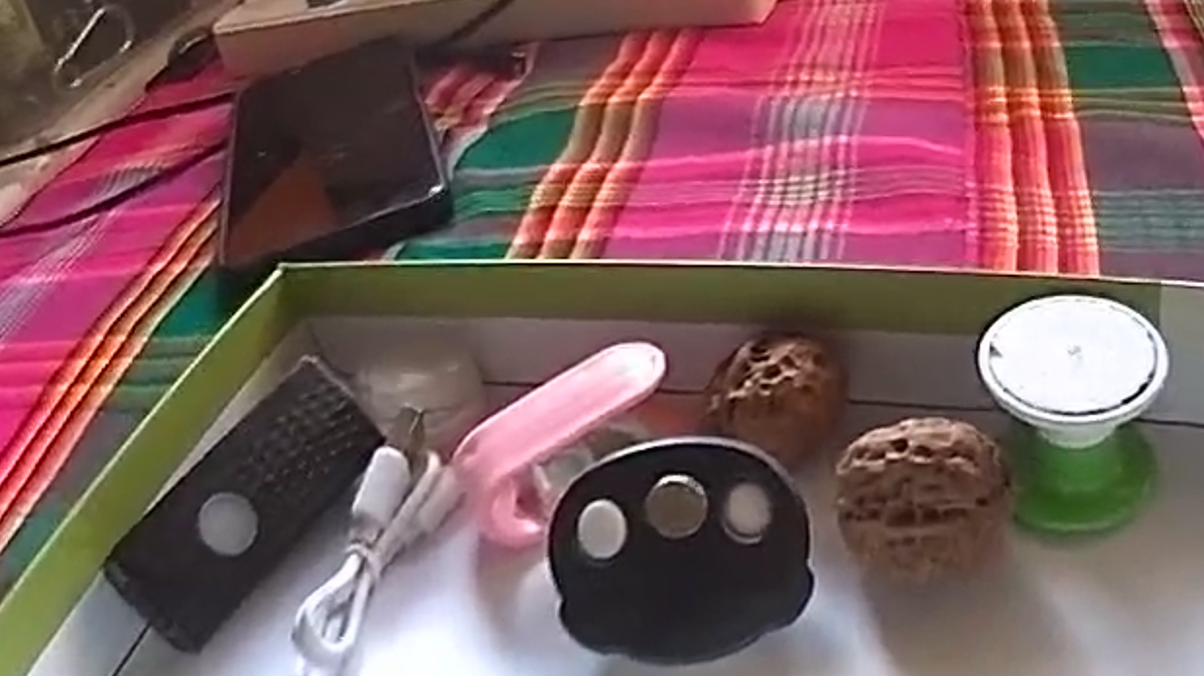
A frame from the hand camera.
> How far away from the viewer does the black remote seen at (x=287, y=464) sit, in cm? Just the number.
24.1
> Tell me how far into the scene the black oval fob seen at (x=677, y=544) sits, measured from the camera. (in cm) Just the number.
21.2
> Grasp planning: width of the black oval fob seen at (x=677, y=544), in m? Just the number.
0.046
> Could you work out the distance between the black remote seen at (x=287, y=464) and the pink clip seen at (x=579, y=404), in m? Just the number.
0.065
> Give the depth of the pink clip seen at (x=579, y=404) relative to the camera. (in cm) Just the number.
23.2
